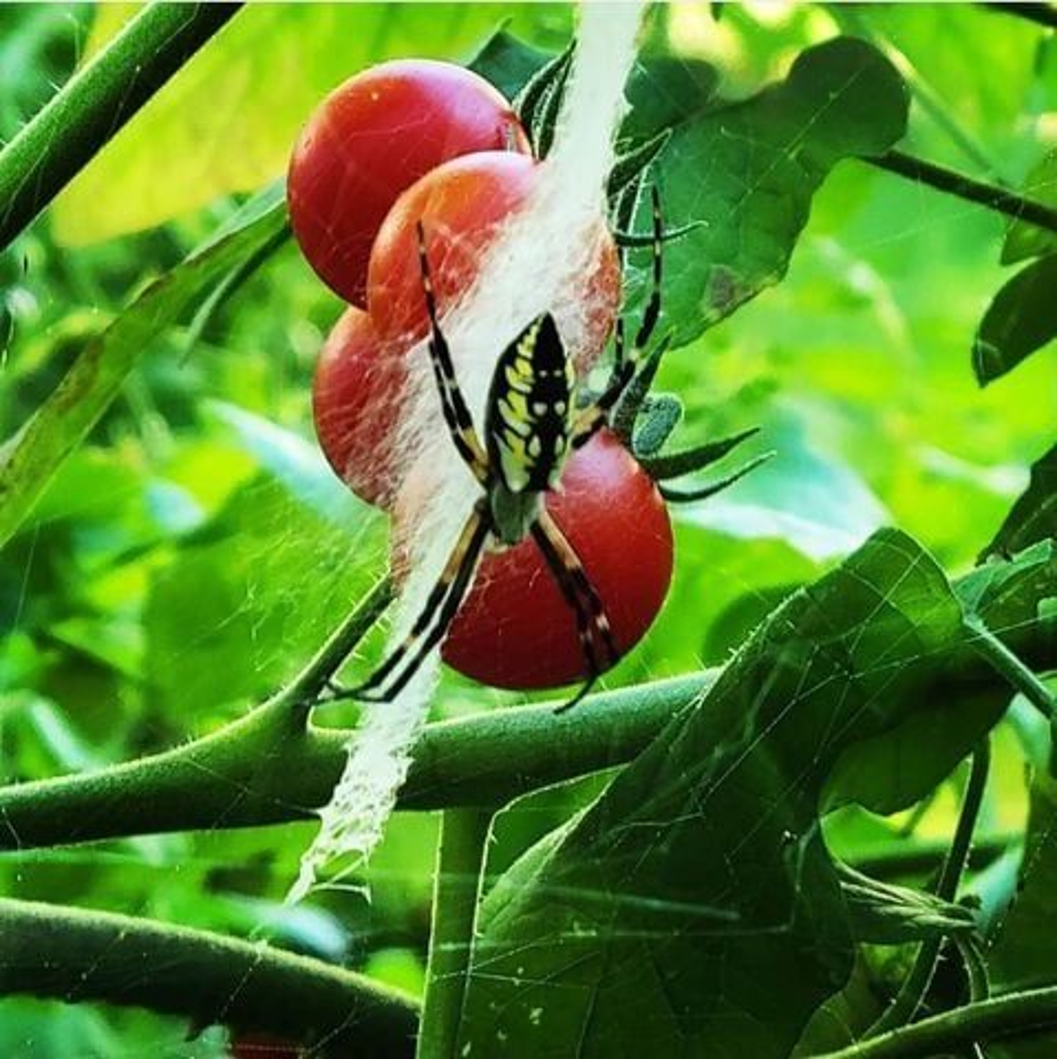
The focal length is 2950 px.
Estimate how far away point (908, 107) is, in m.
0.365
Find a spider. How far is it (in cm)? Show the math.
Pixel: (519, 475)
Edges: (387, 700), (656, 193)
Size in pixels = √((656 - 387)² + (700 - 193)²) = 574 px
Actual size ≈ 6.2 cm
Distance = focal length · actual size / size in pixels = 2950 · 6.2 / 574 = 31.9 cm
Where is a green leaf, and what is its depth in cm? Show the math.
Pixel: (252, 102)
Edges: (54, 212), (548, 5)
Size in pixels = √((548 - 54)² + (212 - 5)²) = 536 px
Actual size ≈ 7.2 cm
Distance = focal length · actual size / size in pixels = 2950 · 7.2 / 536 = 39.6 cm
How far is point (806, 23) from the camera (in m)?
0.368
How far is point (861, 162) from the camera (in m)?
0.357
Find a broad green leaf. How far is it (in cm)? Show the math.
Pixel: (744, 164)
Edges: (665, 212), (894, 71)
Size in pixels = √((894 - 665)² + (212 - 71)²) = 269 px
Actual size ≈ 3.2 cm
Distance = focal length · actual size / size in pixels = 2950 · 3.2 / 269 = 35.1 cm
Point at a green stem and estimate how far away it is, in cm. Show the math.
Pixel: (943, 892)
Edges: (892, 1029), (985, 740)
Size in pixels = √((985 - 892)² + (1029 - 740)²) = 304 px
Actual size ≈ 3.7 cm
Distance = focal length · actual size / size in pixels = 2950 · 3.7 / 304 = 35.9 cm
